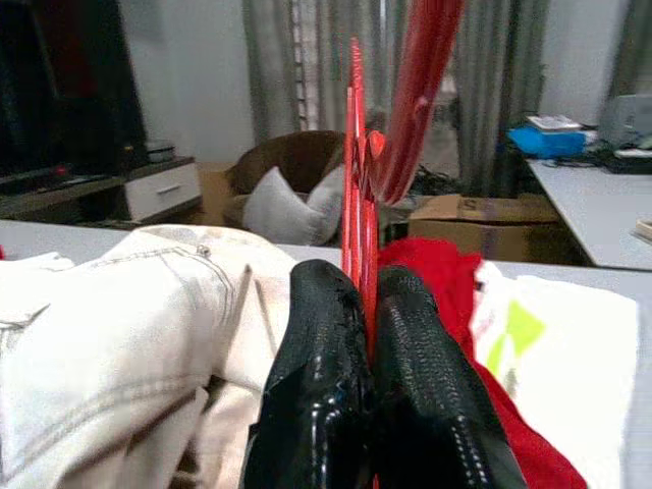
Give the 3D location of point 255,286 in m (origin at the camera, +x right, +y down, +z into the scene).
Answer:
(-0.059, 0.036, 0.334)

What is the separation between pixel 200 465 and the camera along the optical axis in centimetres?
26.8

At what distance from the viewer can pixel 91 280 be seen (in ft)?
0.866

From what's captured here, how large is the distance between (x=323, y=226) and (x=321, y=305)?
1.103 meters

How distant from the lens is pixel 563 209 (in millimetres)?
766

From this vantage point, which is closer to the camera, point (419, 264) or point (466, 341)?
point (466, 341)

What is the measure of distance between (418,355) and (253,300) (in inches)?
10.85

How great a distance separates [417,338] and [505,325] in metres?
0.365

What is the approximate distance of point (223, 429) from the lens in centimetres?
28.9

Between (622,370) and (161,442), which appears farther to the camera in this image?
(622,370)

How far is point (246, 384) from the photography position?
1.018 ft

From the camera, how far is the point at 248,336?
1.035 feet

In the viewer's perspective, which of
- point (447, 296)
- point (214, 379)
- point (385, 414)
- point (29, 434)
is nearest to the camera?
point (385, 414)

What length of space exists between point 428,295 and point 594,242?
65.0 centimetres

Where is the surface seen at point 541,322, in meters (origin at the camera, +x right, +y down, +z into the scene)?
(0.203, 0.077, 0.395)

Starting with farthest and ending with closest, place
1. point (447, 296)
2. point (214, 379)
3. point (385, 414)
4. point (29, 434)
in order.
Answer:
point (447, 296)
point (214, 379)
point (29, 434)
point (385, 414)

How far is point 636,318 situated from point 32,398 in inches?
19.18

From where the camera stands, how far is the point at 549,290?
0.445 m

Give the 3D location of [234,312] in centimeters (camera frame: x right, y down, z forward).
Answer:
(-7.0, 5.3, 30.9)

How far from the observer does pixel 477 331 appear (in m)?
0.383

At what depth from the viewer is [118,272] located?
27.4cm

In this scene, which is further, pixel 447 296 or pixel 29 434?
pixel 447 296

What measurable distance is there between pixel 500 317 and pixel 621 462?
0.154 meters
